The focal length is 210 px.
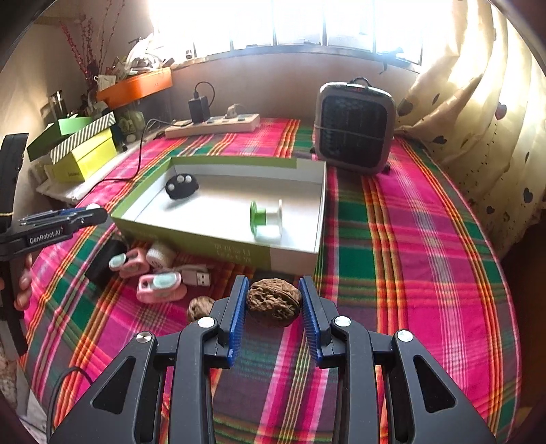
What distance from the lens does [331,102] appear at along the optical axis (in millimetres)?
243

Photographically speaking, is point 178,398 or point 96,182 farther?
point 96,182

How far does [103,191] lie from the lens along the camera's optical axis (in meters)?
0.320

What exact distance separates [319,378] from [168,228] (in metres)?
0.178

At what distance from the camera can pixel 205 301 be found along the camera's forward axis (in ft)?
0.467

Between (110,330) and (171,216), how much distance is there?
6.18 inches

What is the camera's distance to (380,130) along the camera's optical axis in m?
0.232

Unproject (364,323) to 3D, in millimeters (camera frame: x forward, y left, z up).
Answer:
(145, -74, -76)

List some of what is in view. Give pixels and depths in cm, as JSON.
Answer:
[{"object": "box", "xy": [218, 239], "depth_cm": 16.9}, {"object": "plaid cloth", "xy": [410, 239], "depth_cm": 20.1}, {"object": "walnut", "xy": [274, 302], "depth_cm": 10.0}]

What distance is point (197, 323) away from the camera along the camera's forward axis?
77 millimetres

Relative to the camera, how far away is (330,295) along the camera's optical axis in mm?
166

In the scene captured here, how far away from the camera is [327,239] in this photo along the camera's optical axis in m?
0.209

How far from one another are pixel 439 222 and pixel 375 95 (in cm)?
18.9

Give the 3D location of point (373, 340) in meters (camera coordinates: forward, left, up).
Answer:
(0.069, -0.041, -0.045)

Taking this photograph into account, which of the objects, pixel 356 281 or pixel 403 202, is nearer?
pixel 356 281

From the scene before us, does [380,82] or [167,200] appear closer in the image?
[167,200]

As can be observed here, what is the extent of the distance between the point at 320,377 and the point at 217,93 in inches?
28.53

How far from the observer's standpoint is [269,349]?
13.8cm
